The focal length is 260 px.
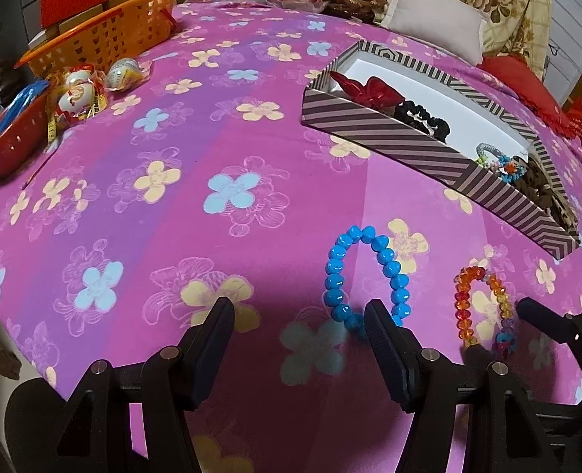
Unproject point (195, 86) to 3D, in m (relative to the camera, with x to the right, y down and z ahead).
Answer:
(-0.109, -0.171, 0.241)

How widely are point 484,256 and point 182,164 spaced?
0.808 ft

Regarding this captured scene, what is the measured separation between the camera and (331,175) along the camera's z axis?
0.600 feet

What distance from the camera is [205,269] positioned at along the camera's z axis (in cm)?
13.9

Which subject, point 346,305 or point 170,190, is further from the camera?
point 170,190

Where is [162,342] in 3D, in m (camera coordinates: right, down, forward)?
(-0.069, 0.056, 0.117)

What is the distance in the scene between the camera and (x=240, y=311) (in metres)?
0.130

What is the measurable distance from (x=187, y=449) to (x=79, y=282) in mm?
146

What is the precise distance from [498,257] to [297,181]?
0.177 m

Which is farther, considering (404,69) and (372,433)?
(404,69)

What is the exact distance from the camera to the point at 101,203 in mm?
156

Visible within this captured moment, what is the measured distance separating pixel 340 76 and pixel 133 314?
259 millimetres

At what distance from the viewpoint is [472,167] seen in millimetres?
161

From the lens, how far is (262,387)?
11.1 cm

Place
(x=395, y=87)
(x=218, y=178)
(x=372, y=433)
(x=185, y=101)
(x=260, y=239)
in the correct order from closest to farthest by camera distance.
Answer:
(x=372, y=433) → (x=260, y=239) → (x=218, y=178) → (x=185, y=101) → (x=395, y=87)

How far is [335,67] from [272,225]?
195 mm

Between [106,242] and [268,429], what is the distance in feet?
0.498

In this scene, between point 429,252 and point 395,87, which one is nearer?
point 429,252

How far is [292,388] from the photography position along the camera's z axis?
112 mm

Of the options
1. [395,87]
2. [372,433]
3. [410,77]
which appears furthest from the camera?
[410,77]

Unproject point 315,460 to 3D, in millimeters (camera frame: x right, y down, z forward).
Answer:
(11, 112, 92)

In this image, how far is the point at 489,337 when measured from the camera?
12.8cm

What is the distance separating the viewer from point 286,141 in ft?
0.650
